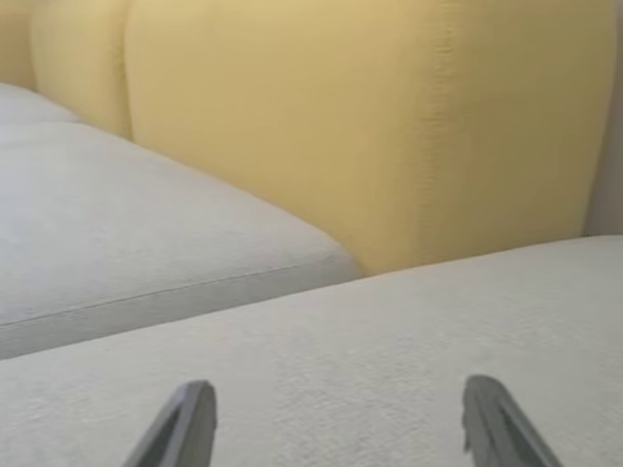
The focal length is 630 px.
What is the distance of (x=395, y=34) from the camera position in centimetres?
70.5

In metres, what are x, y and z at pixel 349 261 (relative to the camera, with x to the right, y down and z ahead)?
(0.046, 0.035, 0.755)

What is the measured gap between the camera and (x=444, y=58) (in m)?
0.677

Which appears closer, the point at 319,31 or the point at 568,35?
the point at 568,35

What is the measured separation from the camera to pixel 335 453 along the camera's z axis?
27.1cm

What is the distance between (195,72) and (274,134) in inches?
13.14

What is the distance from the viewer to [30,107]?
1817 millimetres

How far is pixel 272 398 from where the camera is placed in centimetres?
31.8

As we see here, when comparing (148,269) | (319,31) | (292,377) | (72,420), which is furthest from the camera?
(319,31)

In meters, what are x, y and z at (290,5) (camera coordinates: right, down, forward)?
(-0.026, -0.298, 0.899)

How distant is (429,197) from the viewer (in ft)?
2.339

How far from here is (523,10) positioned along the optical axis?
27.15 inches

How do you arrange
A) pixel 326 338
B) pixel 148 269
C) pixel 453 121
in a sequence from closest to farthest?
pixel 326 338 → pixel 148 269 → pixel 453 121

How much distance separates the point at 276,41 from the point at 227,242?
362 mm

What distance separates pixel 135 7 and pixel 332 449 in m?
1.439

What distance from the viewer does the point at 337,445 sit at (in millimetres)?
276

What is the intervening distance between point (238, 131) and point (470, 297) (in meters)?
0.675

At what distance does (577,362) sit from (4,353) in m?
0.446

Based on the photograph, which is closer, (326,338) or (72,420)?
(72,420)

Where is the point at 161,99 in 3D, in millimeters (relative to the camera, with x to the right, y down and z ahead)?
(-308, -271, 1384)

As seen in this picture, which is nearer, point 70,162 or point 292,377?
point 292,377

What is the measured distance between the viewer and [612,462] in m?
0.268

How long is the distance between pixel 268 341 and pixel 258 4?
711 mm
